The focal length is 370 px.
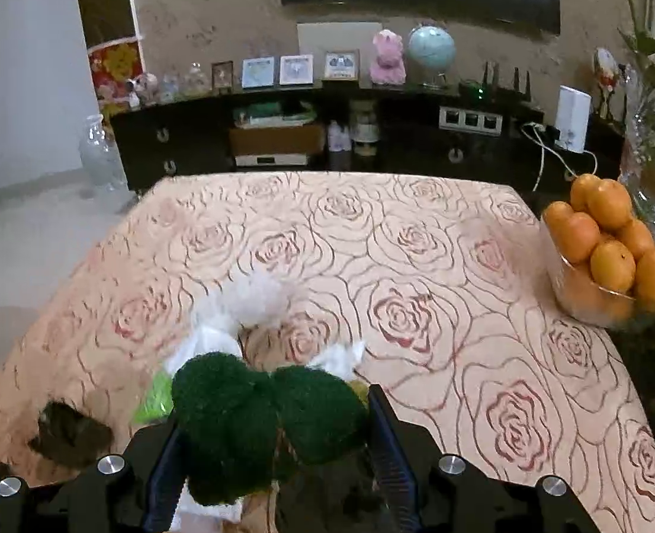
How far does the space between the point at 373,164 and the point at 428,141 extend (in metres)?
0.331

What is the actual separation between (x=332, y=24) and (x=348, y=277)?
1.477 metres

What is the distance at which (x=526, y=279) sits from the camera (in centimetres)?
37.6

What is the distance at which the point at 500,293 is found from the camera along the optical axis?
355 mm

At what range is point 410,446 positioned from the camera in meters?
0.081

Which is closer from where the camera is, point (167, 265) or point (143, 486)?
point (143, 486)

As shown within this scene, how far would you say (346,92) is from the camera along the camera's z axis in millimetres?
1187

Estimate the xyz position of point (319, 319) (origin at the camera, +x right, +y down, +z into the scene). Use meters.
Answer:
(-0.007, 0.048, 0.326)

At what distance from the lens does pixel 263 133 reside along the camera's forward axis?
1.339 metres

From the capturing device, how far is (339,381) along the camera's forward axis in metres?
0.106

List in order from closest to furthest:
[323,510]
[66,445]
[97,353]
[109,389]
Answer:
[323,510] → [66,445] → [109,389] → [97,353]

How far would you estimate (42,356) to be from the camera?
27.9 cm

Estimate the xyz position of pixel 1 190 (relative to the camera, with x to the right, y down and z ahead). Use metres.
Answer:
(-2.454, -0.688, 1.936)

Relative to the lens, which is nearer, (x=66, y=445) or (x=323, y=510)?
(x=323, y=510)

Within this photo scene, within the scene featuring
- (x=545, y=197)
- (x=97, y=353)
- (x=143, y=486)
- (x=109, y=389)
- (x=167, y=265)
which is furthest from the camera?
(x=545, y=197)

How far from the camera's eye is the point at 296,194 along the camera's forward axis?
1.780 ft

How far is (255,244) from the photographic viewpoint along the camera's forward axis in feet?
1.412

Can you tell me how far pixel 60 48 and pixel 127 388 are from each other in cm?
223.0

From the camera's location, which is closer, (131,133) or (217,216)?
(217,216)

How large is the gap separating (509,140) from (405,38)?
56.6 cm

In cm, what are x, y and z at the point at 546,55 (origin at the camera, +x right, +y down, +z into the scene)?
(107.5, -103.0, 130.1)

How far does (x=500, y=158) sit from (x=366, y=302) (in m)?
1.117
